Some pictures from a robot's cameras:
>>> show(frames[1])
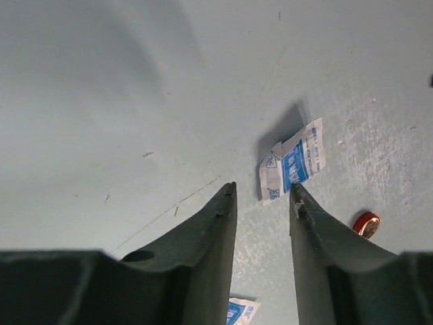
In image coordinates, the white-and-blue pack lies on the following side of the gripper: right.
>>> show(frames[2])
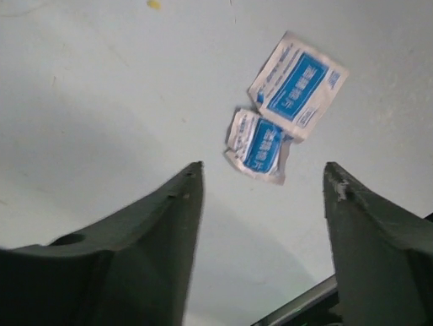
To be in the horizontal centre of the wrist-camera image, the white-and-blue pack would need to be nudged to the left.
